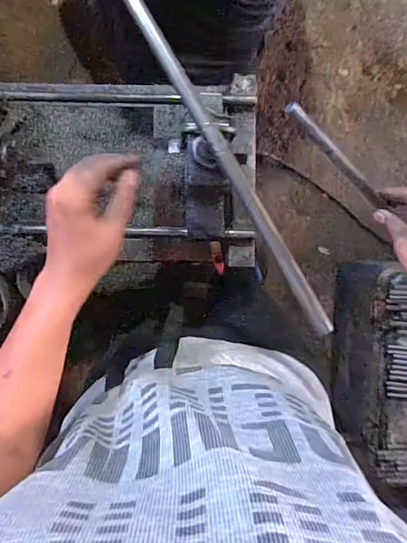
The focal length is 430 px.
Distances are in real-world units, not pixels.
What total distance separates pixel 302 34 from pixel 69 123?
0.805m

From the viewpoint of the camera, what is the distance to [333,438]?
0.387 meters

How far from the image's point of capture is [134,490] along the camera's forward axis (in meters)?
0.319

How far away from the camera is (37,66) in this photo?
1226 mm

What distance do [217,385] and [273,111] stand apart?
1.085 meters

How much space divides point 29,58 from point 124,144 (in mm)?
518

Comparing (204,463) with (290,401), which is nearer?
(204,463)

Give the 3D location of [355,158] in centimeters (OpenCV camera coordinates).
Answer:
(49.4, -37.5, 137.7)

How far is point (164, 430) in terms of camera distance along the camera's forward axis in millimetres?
373

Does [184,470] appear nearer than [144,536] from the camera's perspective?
No

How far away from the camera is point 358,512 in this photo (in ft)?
0.969

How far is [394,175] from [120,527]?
1370mm

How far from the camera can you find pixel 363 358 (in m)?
1.156

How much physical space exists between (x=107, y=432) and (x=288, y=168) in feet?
3.687

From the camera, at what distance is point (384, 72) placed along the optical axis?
1.334m

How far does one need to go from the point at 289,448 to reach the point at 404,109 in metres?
1.336

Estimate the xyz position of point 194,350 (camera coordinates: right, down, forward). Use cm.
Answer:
(-1.2, 9.2, 55.0)

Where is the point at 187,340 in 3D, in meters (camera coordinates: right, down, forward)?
(-0.023, 0.084, 0.585)

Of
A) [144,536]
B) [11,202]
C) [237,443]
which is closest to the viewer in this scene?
[144,536]

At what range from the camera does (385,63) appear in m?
1.332

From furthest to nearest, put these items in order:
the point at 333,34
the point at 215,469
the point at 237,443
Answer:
the point at 333,34 > the point at 237,443 > the point at 215,469

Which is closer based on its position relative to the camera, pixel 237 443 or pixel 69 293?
pixel 237 443

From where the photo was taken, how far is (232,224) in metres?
0.643
